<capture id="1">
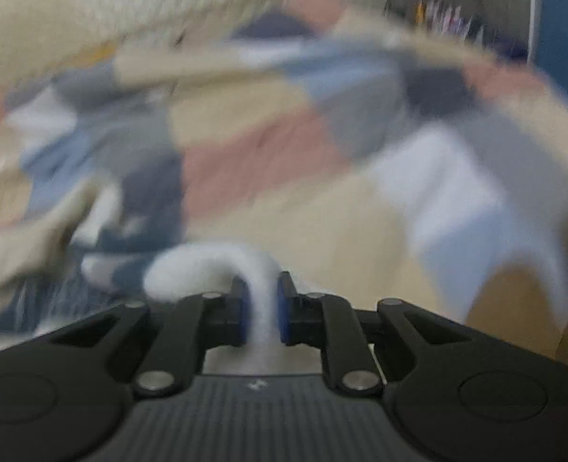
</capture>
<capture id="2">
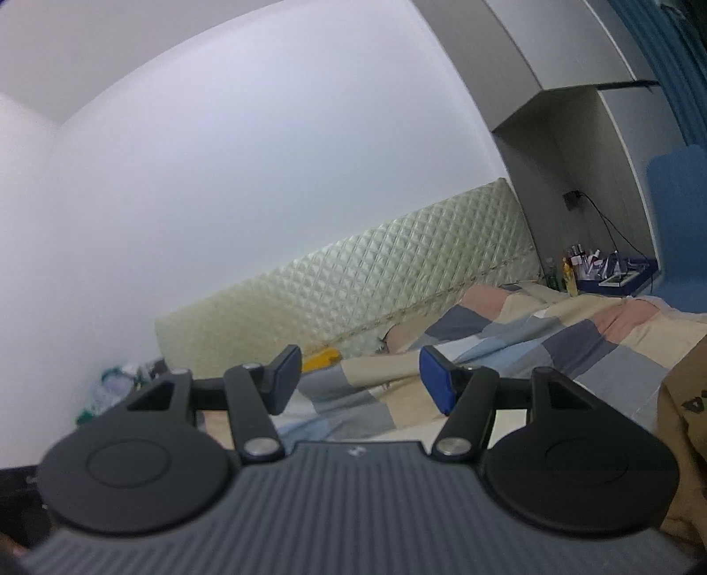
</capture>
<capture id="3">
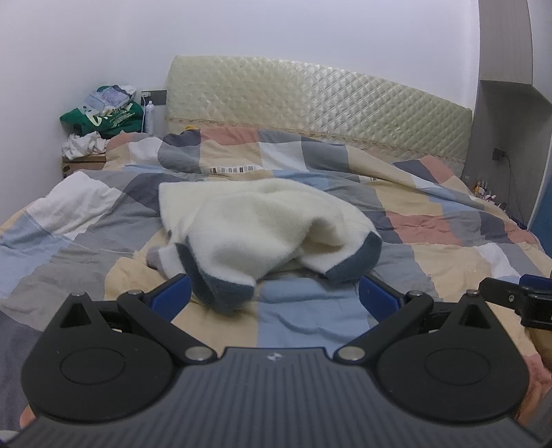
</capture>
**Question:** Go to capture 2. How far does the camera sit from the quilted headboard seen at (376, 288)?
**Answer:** approximately 1.360 meters

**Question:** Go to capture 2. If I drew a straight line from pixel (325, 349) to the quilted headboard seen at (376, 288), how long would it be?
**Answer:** approximately 0.331 meters

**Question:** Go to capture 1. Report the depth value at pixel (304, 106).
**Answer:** approximately 0.578 meters

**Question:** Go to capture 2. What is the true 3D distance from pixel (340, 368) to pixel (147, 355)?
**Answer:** approximately 1.205 meters

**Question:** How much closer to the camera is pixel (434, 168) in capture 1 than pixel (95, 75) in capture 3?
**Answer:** 0.633 meters

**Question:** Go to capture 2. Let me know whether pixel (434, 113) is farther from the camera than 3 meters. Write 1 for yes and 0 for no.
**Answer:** 0

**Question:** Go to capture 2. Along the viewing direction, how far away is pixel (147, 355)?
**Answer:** approximately 1.444 meters

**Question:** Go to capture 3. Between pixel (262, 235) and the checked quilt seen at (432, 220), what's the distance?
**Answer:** approximately 0.653 meters

